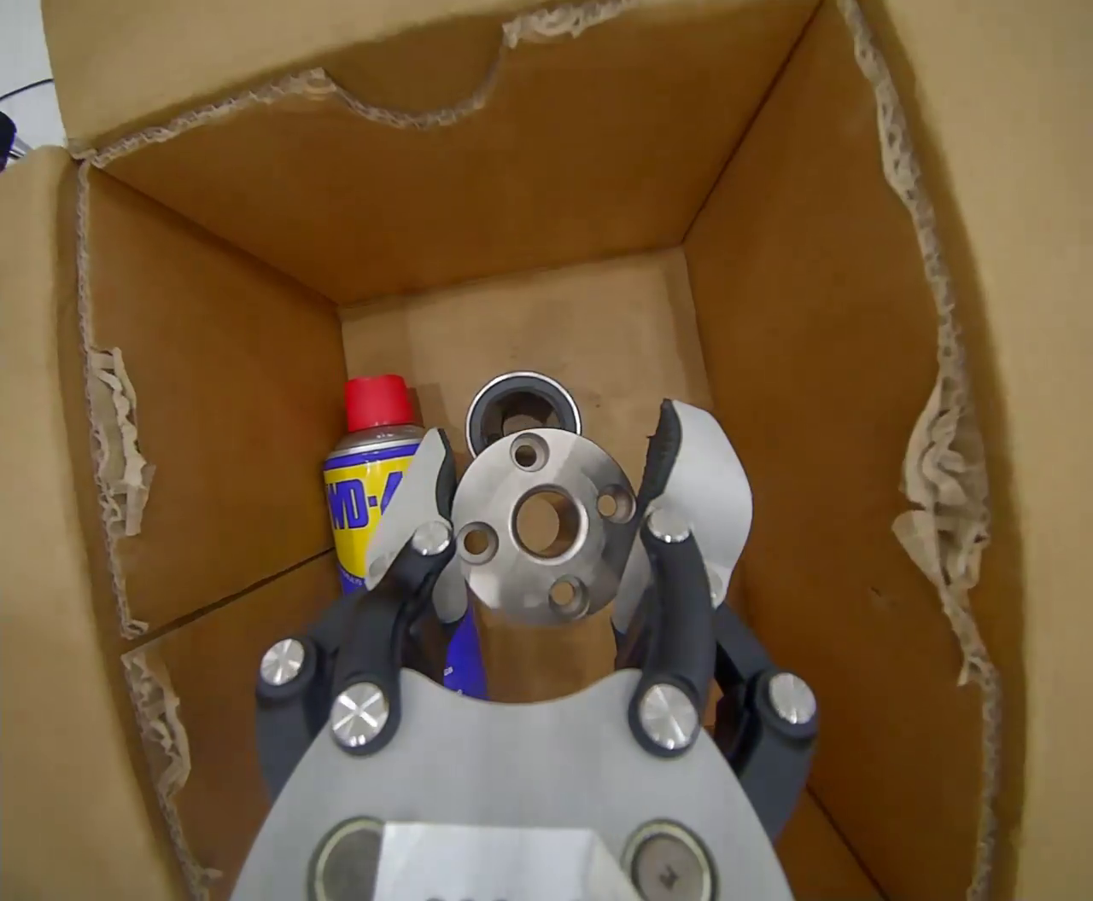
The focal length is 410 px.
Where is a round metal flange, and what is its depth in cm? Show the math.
Pixel: (564, 577)
Endpoints: (544, 428), (544, 624)
Size in pixels = 624 - 428 = 196 px
Actual size ≈ 5.4 cm
Depth = focal length · actual size / size in pixels = 410 · 5.4 / 196 = 11.3 cm
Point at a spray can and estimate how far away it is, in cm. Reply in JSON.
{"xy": [365, 467], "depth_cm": 19.4}
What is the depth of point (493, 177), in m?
0.158
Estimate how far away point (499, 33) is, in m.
0.102
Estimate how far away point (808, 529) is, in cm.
16.3
